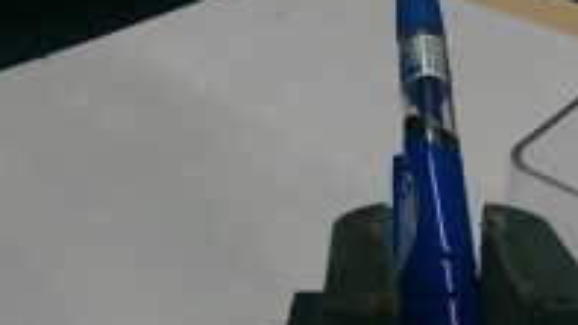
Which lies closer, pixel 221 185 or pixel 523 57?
pixel 221 185

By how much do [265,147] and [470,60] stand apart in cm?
14.4

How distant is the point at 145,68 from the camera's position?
1.292 feet

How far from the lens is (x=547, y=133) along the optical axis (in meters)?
0.136

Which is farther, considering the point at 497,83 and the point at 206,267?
the point at 497,83

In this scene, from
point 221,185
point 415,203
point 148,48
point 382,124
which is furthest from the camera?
point 148,48

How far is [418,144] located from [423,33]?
0.145ft

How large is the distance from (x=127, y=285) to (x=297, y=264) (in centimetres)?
6.5

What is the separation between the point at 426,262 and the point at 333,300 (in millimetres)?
23

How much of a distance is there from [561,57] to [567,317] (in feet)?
1.123

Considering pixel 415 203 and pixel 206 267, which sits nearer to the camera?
pixel 415 203

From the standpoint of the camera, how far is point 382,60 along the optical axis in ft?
1.266

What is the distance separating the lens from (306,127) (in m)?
0.333

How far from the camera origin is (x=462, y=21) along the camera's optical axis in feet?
1.377

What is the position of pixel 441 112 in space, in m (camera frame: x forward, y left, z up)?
(0.115, -0.028, 0.009)

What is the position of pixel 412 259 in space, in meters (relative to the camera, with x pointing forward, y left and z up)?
(0.090, -0.018, -0.014)

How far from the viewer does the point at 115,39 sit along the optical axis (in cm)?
42.6

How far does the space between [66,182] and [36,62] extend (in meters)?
0.127

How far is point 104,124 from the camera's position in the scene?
0.348 meters

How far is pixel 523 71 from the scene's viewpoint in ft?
1.191

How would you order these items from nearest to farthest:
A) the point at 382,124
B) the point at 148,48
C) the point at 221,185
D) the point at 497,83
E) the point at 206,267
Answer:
1. the point at 206,267
2. the point at 221,185
3. the point at 382,124
4. the point at 497,83
5. the point at 148,48

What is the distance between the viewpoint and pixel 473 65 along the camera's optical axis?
14.62 inches

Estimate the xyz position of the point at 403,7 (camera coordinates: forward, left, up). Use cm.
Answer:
(15.7, -2.8, 3.8)
